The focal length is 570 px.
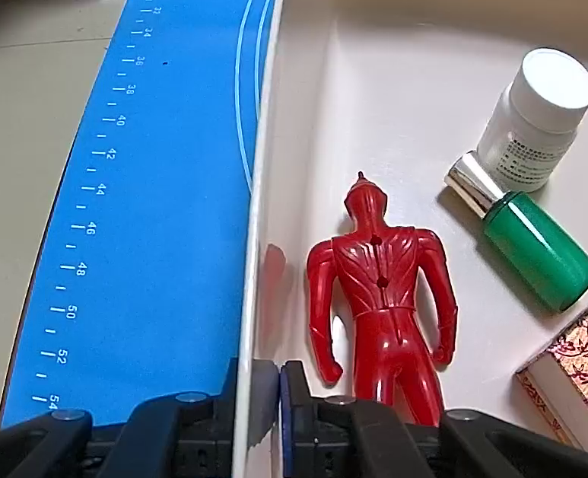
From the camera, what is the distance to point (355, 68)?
27.8 cm

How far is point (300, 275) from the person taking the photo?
0.212m

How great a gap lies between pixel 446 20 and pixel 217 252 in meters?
0.178

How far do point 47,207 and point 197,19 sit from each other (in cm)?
55.2

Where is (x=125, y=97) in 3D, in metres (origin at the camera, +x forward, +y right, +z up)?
(0.273, -0.085, 0.072)

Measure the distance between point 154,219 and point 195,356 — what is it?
0.213 ft

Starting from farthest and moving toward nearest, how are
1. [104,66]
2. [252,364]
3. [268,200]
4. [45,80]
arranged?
1. [45,80]
2. [104,66]
3. [268,200]
4. [252,364]

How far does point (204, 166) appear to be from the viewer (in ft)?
0.842

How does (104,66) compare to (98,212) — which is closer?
(98,212)

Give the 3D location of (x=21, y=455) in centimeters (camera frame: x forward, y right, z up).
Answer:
(7.2, -4.0, -3.2)

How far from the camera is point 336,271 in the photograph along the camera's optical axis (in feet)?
0.686

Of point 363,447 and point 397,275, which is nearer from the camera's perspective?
point 363,447

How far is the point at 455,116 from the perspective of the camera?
26.8 centimetres

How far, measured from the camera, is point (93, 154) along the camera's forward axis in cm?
25.9

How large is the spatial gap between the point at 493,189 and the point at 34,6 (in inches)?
40.13

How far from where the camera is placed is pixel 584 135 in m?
0.265

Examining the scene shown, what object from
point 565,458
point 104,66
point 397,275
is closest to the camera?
point 565,458

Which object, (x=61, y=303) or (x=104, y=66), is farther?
(x=104, y=66)

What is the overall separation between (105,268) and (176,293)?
0.112ft

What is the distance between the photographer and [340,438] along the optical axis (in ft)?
0.322

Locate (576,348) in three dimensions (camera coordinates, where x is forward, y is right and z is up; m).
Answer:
(0.182, 0.101, -0.039)

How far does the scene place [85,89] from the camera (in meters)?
0.849

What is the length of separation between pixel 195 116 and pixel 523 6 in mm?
188
